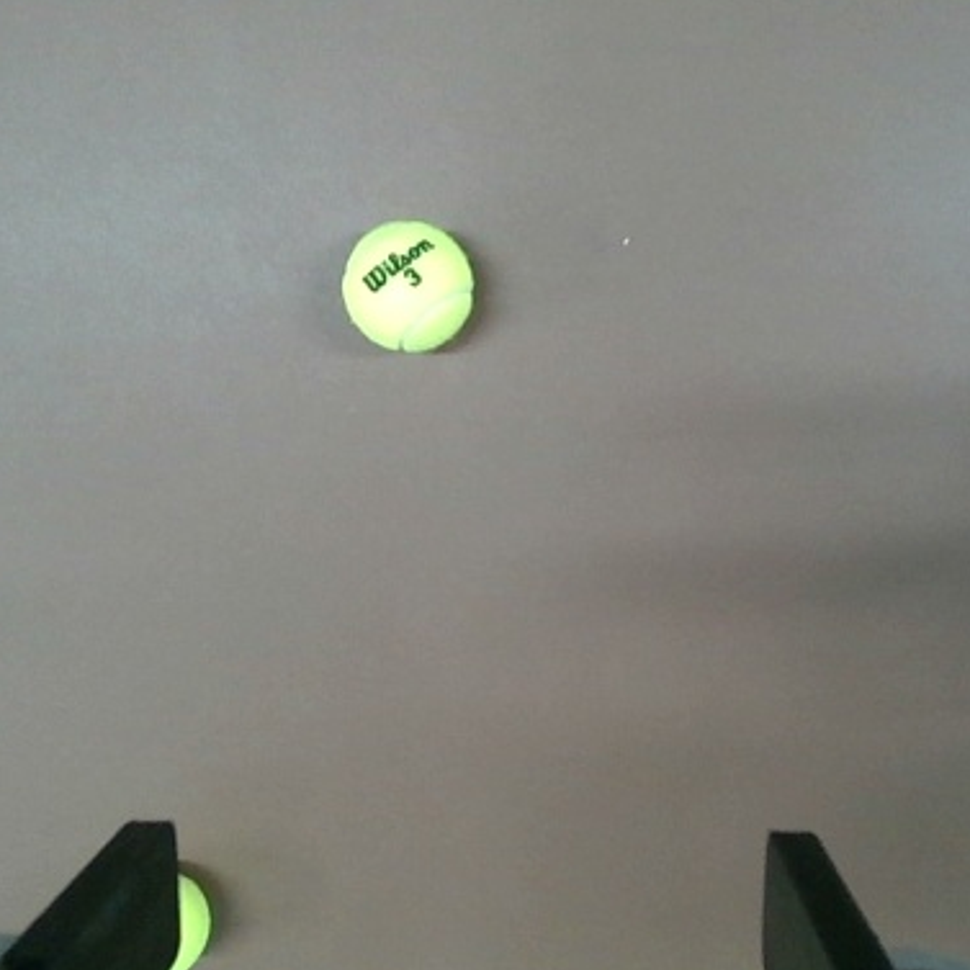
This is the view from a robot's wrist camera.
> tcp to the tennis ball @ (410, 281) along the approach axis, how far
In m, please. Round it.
0.36 metres.
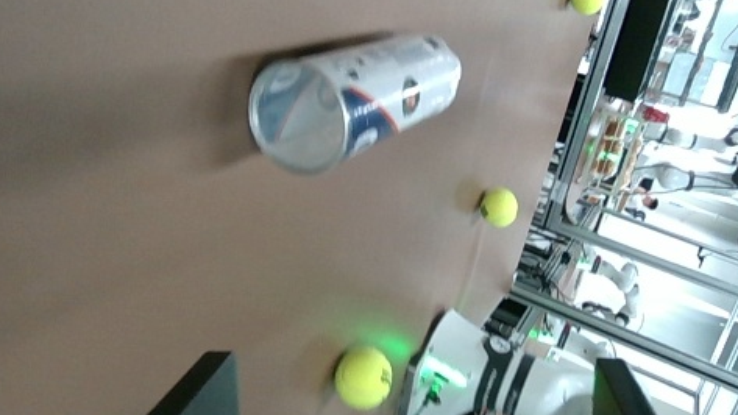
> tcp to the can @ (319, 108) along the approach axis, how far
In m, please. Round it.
0.24 metres.
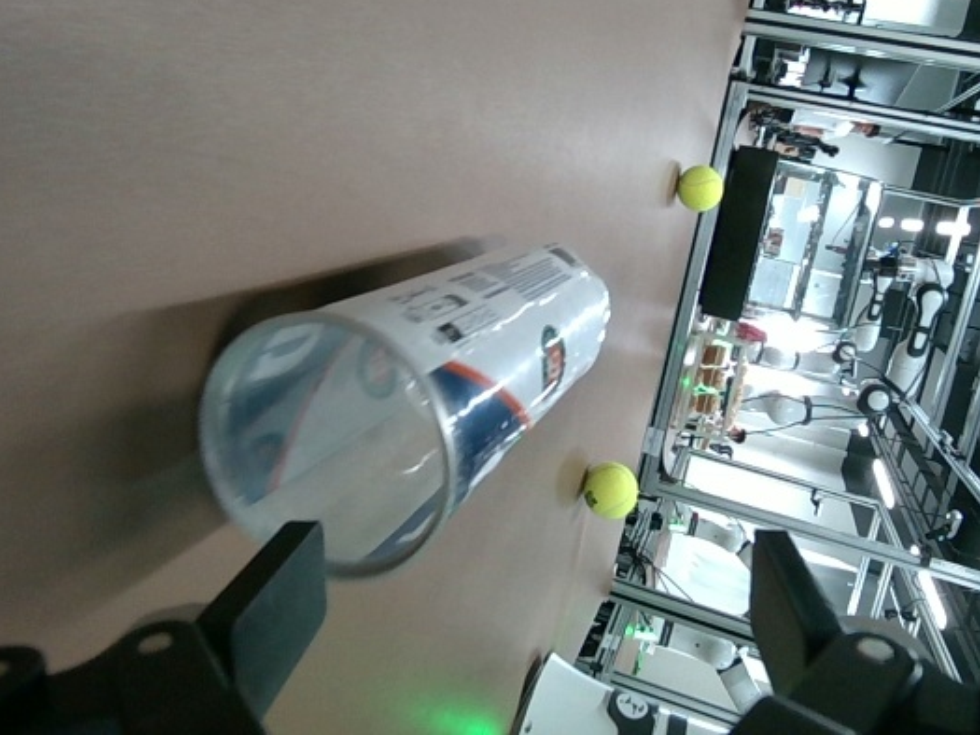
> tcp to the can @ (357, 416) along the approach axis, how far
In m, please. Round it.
0.06 metres.
